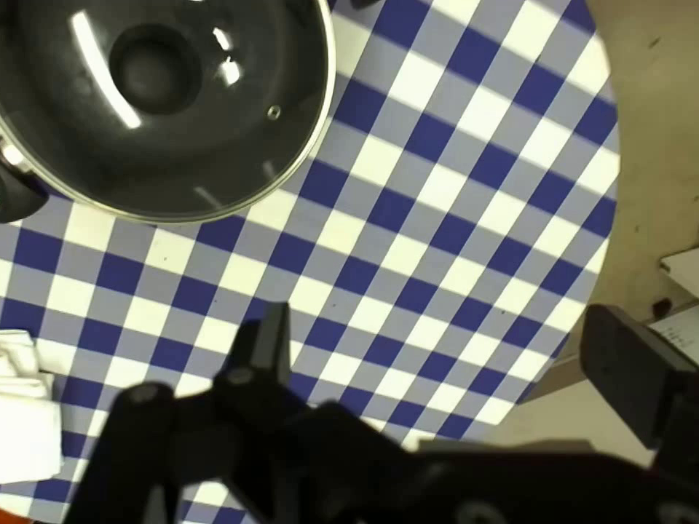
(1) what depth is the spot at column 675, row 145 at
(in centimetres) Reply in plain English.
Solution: The distance from the camera to the spot at column 675, row 145 is 149.2 cm.
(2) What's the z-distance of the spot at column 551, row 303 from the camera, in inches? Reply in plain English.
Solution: The z-distance from the camera to the spot at column 551, row 303 is 26.4 in.
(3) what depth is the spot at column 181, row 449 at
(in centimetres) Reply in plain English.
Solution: The spot at column 181, row 449 is at a depth of 10.6 cm.
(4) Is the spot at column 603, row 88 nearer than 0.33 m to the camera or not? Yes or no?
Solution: No.
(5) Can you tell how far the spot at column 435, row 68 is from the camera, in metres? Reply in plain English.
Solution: Along the camera's viewing axis, the spot at column 435, row 68 is 0.510 m out.
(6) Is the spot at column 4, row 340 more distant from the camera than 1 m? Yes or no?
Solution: No.
